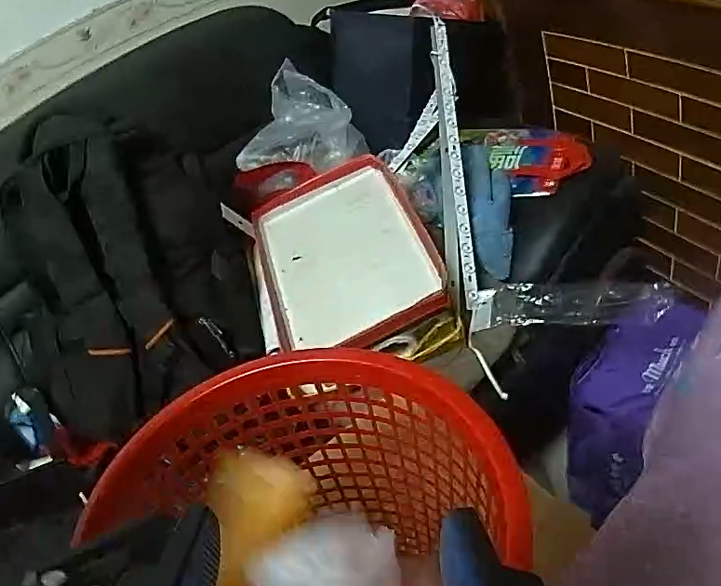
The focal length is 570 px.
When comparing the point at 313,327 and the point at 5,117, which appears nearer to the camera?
the point at 313,327

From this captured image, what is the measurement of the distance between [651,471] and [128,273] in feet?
2.085

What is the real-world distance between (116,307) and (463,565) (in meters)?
0.705

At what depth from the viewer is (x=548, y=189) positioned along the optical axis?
84.5cm

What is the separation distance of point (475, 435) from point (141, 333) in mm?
586

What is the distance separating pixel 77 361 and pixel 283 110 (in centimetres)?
52.8

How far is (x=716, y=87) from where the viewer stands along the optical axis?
0.685 meters

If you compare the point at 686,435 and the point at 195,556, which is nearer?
the point at 195,556

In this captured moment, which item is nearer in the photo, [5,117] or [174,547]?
[174,547]

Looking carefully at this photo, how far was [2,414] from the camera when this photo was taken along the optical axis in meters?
0.827

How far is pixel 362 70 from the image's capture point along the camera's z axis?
95.9 centimetres

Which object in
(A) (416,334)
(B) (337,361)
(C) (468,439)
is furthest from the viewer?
(A) (416,334)

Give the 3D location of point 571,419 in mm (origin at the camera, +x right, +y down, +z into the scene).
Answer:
(343, 195, 862)

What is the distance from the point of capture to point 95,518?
0.780 ft

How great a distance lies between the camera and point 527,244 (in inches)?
32.44

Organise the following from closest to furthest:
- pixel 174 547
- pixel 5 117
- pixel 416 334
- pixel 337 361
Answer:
pixel 174 547 → pixel 337 361 → pixel 416 334 → pixel 5 117

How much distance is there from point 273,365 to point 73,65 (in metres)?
1.063

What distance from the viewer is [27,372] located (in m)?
0.842

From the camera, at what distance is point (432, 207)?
0.842 meters

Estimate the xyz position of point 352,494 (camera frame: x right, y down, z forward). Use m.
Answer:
(-0.004, 0.115, 0.314)

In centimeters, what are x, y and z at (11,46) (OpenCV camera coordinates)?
(-69.4, -53.6, 93.5)

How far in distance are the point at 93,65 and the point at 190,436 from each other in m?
1.065

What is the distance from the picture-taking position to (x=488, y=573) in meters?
0.089
